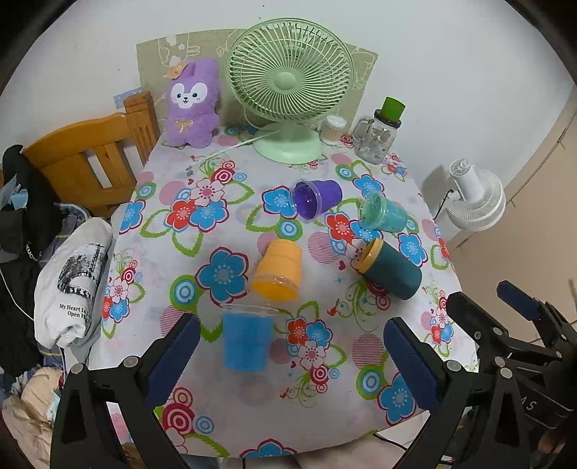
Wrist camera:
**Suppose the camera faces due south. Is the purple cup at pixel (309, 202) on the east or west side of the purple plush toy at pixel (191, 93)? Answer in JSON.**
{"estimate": "west"}

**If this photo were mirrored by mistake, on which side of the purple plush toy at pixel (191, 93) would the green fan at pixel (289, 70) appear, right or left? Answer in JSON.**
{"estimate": "left"}

